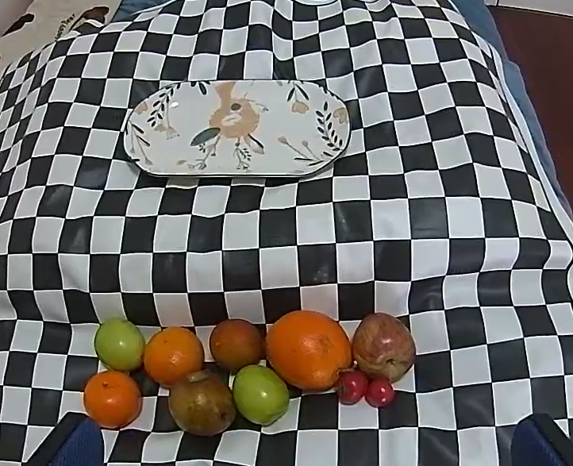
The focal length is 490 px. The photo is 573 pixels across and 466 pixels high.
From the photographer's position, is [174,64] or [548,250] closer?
[548,250]

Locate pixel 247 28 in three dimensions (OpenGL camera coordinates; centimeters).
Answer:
(-5.4, 27.8, -61.4)

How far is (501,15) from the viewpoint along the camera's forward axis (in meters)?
2.254

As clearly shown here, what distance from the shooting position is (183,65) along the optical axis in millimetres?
590

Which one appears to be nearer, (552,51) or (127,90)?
(127,90)

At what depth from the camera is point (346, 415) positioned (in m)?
0.379

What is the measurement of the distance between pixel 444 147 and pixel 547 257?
0.504ft

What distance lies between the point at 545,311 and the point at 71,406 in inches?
18.21

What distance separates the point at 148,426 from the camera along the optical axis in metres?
0.402

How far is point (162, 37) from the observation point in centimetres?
60.8

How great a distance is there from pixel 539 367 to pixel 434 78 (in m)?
0.347

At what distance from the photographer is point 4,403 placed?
1.367ft

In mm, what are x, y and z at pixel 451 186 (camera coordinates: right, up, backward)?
(158, 46, -447)

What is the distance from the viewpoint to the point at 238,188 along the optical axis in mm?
471

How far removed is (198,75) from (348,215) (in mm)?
288

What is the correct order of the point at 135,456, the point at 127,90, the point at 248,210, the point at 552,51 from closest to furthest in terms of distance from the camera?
1. the point at 135,456
2. the point at 248,210
3. the point at 127,90
4. the point at 552,51

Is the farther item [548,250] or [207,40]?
[207,40]

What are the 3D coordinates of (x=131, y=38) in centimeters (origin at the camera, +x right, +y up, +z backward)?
(-21.2, 26.8, -60.2)

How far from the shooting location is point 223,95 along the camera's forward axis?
560mm

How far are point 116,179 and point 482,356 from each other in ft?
1.336

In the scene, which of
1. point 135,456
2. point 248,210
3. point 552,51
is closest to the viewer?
point 135,456

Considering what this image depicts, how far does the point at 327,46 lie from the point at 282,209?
293 mm

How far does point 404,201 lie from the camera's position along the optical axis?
0.443 meters
